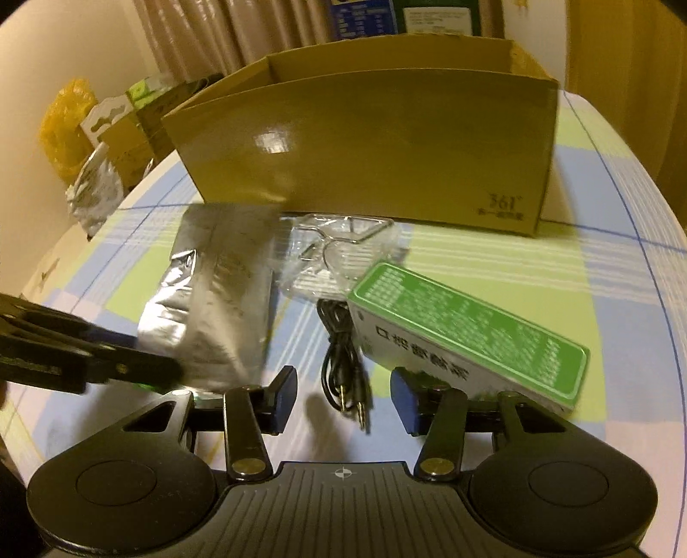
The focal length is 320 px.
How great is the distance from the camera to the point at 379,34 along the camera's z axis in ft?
1.159

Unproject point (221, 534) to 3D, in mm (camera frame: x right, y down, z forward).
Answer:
(-19, 38, 38)

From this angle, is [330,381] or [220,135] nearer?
[330,381]

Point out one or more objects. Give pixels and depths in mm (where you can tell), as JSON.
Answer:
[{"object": "clear plastic bag", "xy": [339, 253]}, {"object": "cardboard box", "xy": [369, 146], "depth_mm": 214}, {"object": "checked counter", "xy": [623, 275]}, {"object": "green box", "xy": [468, 331], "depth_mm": 128}, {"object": "coiled black audio cable", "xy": [344, 361]}]

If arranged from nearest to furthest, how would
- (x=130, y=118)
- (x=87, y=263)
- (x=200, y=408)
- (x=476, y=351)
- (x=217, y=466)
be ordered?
(x=200, y=408) < (x=476, y=351) < (x=217, y=466) < (x=87, y=263) < (x=130, y=118)

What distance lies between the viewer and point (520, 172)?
0.186 metres

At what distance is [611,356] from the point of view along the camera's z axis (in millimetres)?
150

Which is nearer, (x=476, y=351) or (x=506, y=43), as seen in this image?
(x=476, y=351)

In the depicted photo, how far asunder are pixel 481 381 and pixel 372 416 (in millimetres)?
68

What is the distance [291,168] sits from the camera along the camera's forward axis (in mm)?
254

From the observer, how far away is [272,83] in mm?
370

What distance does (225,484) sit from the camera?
0.053 metres

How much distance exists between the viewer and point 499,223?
8.96 inches

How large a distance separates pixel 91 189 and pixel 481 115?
1.255m

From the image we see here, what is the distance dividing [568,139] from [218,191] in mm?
440

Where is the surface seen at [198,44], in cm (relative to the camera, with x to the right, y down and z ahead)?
(-76.6, -134.4, 119.6)

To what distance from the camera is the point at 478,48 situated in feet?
0.852

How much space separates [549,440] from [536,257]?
0.195 meters
